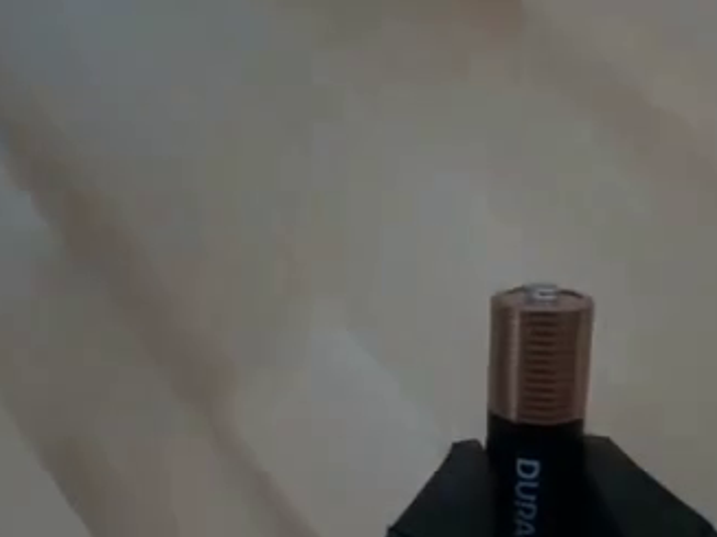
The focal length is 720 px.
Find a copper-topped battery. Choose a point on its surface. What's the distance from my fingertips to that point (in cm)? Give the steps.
Where the fingertips would meet: at (526, 465), depth ≈ 10.9 cm
Copper-topped battery: at (542, 314), depth ≈ 9.4 cm
Ahead = object depth - fingertip depth = 9.4 - 10.9 = -1.5 cm
Right of the fingertips ≈ 0.1 cm
Down from the fingertips ≈ -2.2 cm
Straight-line distance = sqrt(ahead^2 + right^2 + down^2) = sqrt((-1.5)^2 + 0.1^2 + (-2.2)^2) = 2.7 cm
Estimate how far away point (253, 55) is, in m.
0.202
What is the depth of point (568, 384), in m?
0.094
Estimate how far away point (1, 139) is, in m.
0.223
